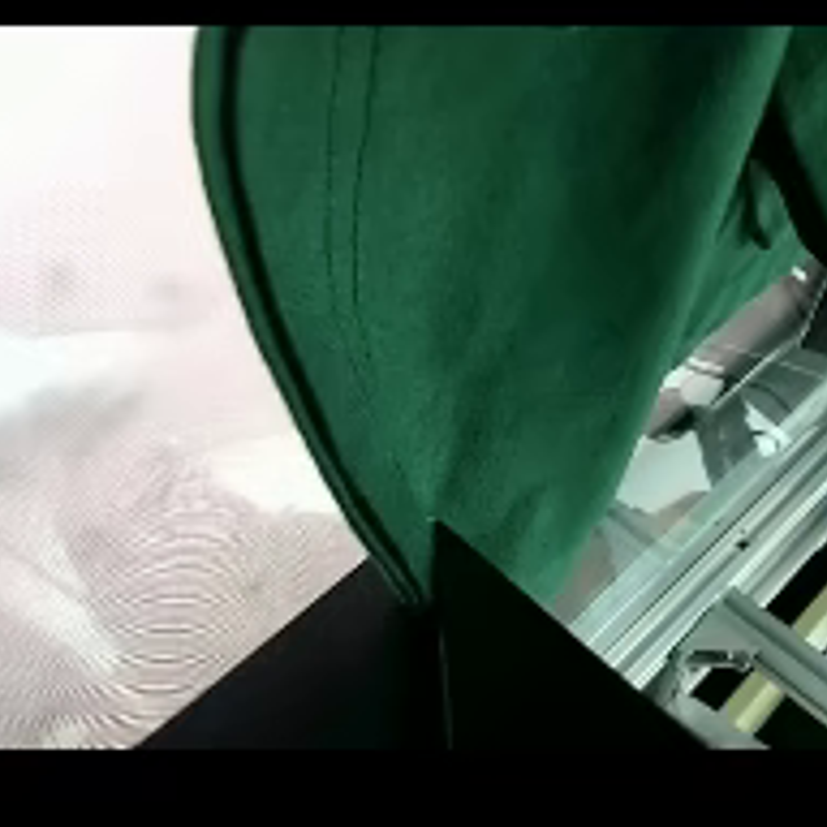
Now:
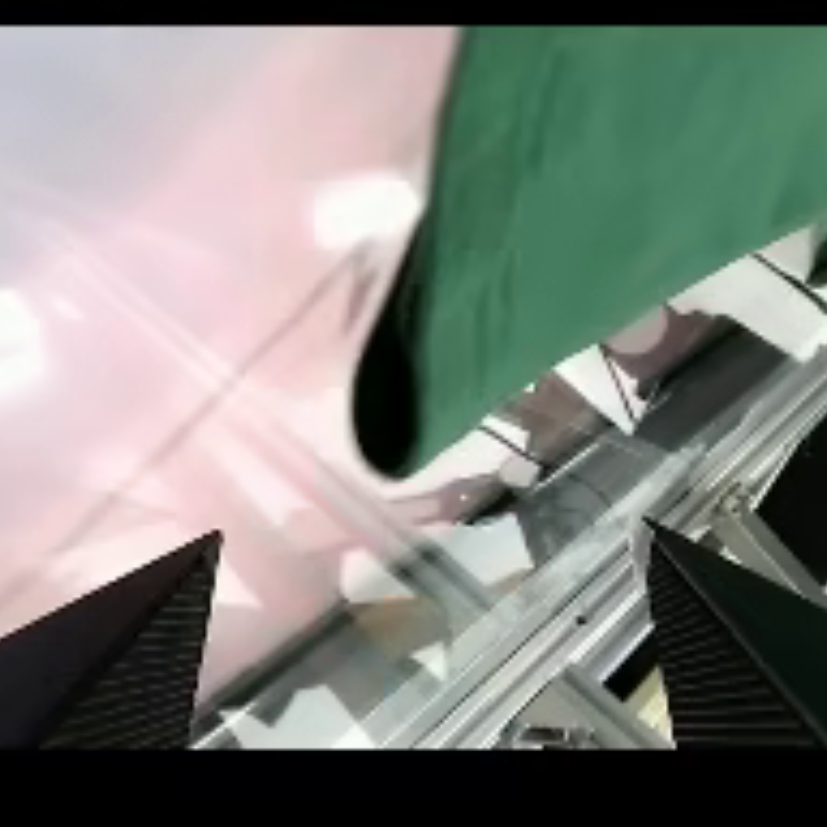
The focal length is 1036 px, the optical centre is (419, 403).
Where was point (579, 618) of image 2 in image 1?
[740, 542]
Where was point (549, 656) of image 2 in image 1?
[708, 584]
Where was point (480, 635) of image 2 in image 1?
[643, 568]
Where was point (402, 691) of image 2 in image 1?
[567, 629]
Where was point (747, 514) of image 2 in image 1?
out of view
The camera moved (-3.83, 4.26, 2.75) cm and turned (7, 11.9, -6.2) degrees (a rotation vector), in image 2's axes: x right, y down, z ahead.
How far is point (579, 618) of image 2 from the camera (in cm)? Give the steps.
Same point in image 1: (740, 542)
Lens distortion: small
Corrected for the turn = (740, 542) rotated by (-7, -11.9, 6.2) degrees = (497, 688)
Disparity in x = 497 − 579 = -82 px
Pixels from centre = 497 − 419 = 78 px
Depth = (focal length × move right − pixels from centre × move ahead) / disparity = (1036 × (-3.83) − 78 × 2.75) / (-82) = (-3967.88 − 214.5) / (-82) = -4182.38 / (-82) = 51.0 cm
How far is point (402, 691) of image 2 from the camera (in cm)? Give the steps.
Same point in image 1: (567, 629)
Lens distortion: small
Corrected for the turn = (567, 629) rotated by (-7, -11.9, 6.2) degrees = (319, 768)
Disparity in x = 319 − 402 = -83 px
Pixels from centre = 319 − 419 = -100 px
Depth = (focal length × move right − pixels from centre × move ahead) / disparity = (1036 × (-3.83) − (-100) × 2.75) / (-83) = (-3967.88 − (-275)) / (-83) = -3692.88 / (-83) = 44.5 cm
